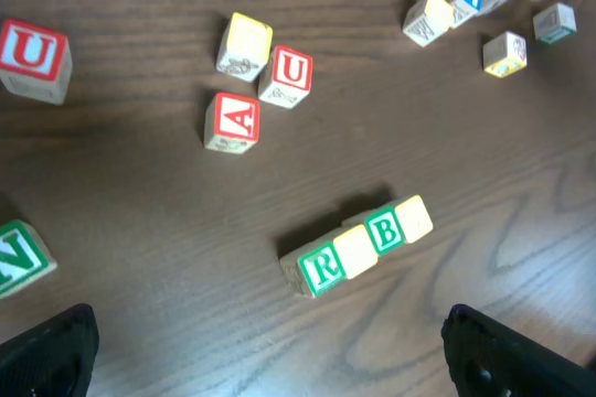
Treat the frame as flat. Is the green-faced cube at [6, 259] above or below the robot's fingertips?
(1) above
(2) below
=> 1
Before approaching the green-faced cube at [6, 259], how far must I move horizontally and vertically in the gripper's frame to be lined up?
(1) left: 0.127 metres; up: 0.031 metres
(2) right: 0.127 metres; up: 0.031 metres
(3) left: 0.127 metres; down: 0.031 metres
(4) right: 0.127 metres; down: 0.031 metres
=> 3
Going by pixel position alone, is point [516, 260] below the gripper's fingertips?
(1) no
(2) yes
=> 1
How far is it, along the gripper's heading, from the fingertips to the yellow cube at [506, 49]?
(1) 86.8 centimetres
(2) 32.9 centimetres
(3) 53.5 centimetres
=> 2
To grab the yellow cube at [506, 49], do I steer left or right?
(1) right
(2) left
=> 1
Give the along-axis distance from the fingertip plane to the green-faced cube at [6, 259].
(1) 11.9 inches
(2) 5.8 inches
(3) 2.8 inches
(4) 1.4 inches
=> 3
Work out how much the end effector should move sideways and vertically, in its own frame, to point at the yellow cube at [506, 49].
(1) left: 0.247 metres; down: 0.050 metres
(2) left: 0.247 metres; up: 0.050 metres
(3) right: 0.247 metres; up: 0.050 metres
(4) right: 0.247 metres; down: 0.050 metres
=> 3
